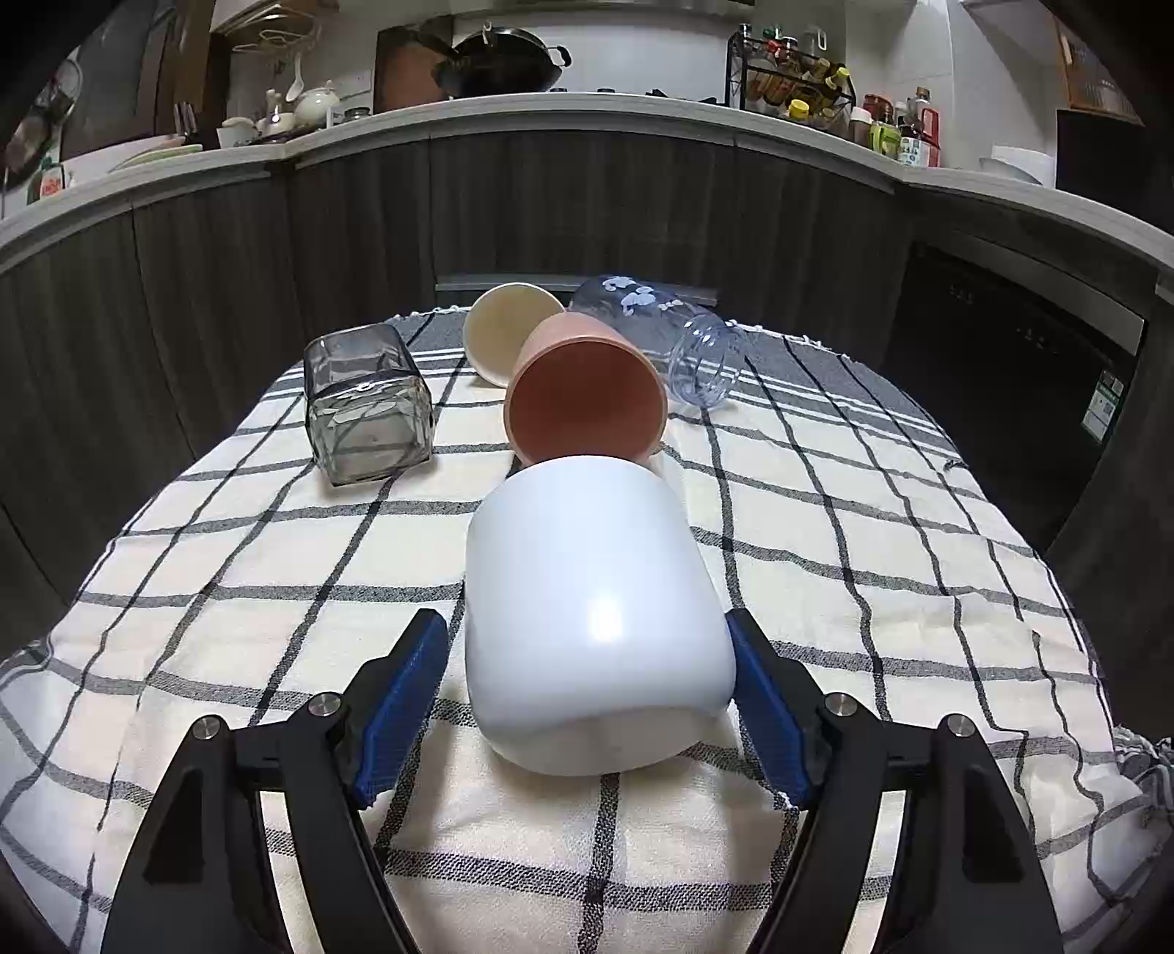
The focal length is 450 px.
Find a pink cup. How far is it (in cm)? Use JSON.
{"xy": [585, 392], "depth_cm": 22.5}
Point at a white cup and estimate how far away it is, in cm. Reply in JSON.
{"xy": [596, 641], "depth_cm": 8.2}
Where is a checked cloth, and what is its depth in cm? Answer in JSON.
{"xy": [837, 514], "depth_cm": 21.1}
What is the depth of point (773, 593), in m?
0.170
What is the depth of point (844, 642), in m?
0.149
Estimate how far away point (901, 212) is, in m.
0.620
